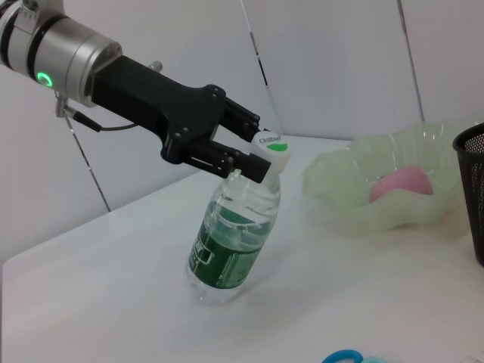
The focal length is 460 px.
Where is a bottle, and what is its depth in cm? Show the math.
Position in the image: (240, 215)
Edge pixels: (210, 203), (269, 233)
Size in pixels = √((269 - 210)² + (233 - 203)²) = 66 px
Physical size ≈ 5.6 cm
Depth = focal length × physical size / size in pixels = 460 × 5.6 / 66 = 39.0 cm
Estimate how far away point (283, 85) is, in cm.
92.6
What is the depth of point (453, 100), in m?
0.596
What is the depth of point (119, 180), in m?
0.891
